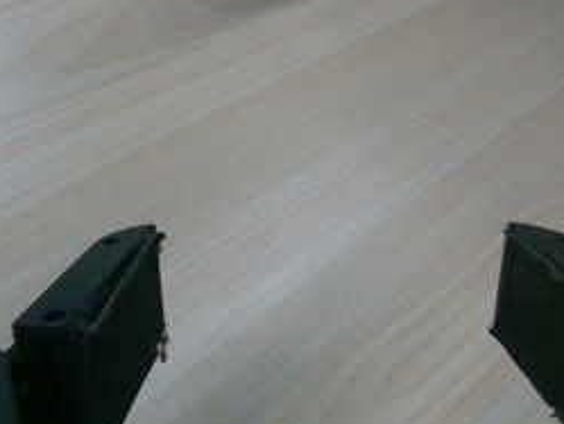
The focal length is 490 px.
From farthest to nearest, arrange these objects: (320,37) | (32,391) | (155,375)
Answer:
(320,37)
(155,375)
(32,391)

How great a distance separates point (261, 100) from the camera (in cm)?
20.6

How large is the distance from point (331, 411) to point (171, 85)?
14.1 cm

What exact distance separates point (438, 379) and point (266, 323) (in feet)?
0.18

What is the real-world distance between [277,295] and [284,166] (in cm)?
5.3

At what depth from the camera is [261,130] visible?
0.643 ft

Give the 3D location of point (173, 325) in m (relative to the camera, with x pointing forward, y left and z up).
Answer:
(0.147, 0.032, -0.034)

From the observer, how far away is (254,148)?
190 mm

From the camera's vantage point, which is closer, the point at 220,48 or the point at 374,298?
the point at 374,298

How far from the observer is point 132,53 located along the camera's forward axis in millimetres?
213

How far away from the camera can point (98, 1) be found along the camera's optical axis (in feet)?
0.76

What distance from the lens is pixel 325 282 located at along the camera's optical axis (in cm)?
16.1

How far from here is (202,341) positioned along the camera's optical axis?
0.14 m

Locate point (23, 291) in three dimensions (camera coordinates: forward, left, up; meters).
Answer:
(0.148, 0.078, -0.024)

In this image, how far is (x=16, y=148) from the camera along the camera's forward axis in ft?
0.58

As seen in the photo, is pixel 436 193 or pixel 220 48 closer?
pixel 436 193

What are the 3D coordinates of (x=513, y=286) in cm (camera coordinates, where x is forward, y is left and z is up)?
(9.0, -4.3, -1.4)

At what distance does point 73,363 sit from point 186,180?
11.7 cm

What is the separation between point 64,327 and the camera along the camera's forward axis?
0.213 feet

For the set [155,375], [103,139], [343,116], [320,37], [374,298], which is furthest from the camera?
[320,37]

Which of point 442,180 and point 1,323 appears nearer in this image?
point 1,323

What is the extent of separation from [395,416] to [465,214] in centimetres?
8.2
